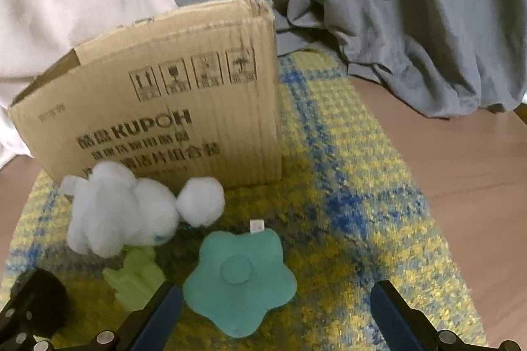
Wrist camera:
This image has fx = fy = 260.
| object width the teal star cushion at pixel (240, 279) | 7.8 centimetres |
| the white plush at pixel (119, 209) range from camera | 14.6 centimetres |
